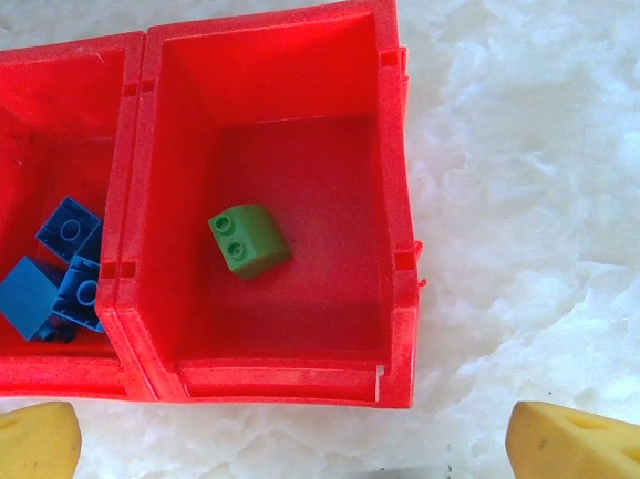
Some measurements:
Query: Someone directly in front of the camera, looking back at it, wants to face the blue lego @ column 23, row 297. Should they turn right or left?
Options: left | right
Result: right
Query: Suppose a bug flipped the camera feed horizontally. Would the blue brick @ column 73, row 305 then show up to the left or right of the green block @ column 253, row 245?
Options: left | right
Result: right
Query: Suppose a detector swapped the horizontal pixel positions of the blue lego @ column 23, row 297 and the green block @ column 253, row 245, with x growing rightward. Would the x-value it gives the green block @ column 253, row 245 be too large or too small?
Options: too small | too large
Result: too small
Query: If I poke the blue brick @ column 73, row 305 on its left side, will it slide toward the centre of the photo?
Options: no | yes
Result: yes
